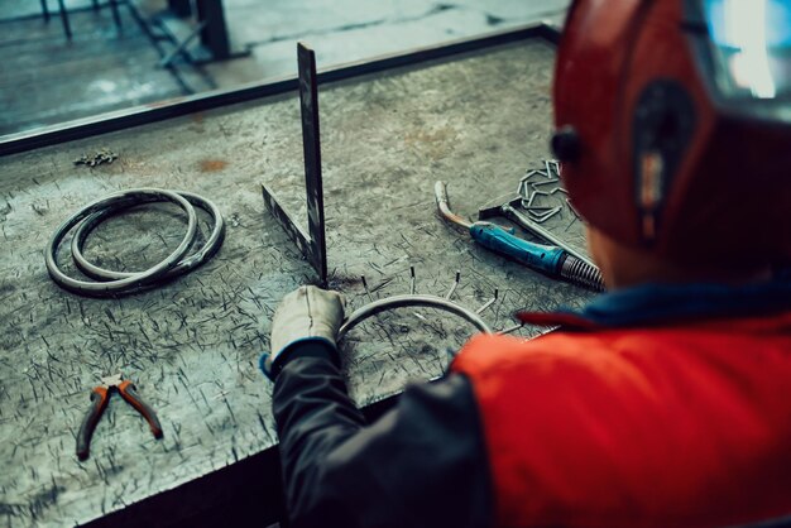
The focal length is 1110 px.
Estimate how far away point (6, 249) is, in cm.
188.6
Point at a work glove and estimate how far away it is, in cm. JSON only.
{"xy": [302, 322], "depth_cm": 162.3}
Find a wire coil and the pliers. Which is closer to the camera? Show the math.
Wire coil: at (137, 278), depth: about 177.0 cm
Pliers: at (102, 404), depth: about 158.5 cm
Depths: 158.5 < 177.0
Answer: pliers
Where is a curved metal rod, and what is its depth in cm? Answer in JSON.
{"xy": [411, 303], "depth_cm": 175.8}
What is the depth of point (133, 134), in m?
2.216
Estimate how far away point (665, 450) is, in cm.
121.2
